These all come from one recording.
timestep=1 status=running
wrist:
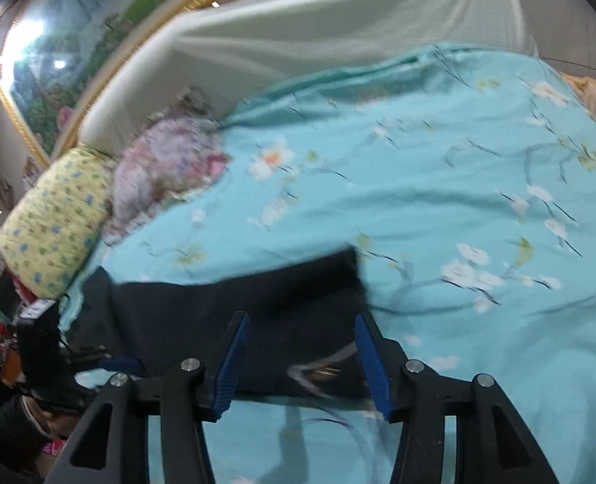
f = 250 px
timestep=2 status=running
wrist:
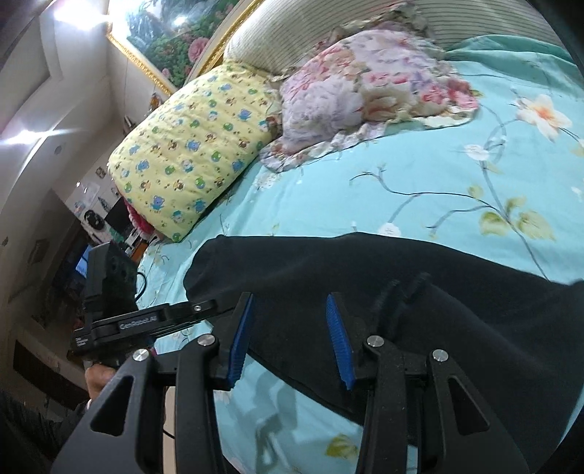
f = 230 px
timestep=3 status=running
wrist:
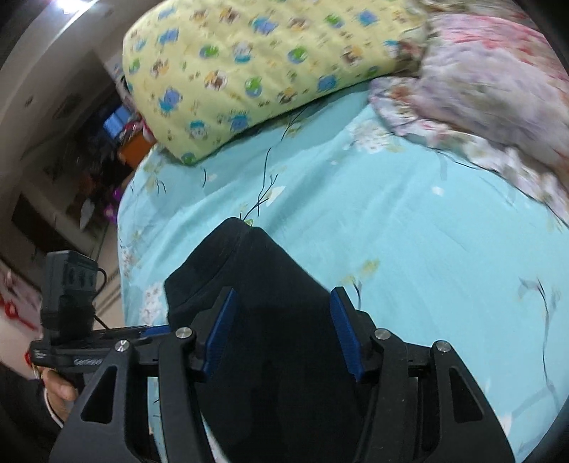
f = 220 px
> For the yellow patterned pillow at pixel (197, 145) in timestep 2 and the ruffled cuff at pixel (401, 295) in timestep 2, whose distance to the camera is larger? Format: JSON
{"result": "yellow patterned pillow"}
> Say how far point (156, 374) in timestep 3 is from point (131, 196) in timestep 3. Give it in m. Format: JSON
{"result_m": 0.347}
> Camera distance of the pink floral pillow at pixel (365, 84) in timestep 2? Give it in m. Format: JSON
{"result_m": 0.304}
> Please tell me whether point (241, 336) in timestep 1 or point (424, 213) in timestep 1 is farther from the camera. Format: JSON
{"result": "point (424, 213) in timestep 1"}
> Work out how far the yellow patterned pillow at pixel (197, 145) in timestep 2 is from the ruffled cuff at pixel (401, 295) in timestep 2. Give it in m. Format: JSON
{"result_m": 0.531}
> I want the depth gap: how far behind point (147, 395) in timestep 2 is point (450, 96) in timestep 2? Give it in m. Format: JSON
{"result_m": 0.189}
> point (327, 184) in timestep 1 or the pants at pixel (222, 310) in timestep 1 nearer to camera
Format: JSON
{"result": "pants at pixel (222, 310) in timestep 1"}
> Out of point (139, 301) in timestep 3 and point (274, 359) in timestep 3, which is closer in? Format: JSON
{"result": "point (274, 359) in timestep 3"}
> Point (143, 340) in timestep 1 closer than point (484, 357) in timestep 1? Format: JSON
{"result": false}
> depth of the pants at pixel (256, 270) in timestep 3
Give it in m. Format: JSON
{"result_m": 0.176}
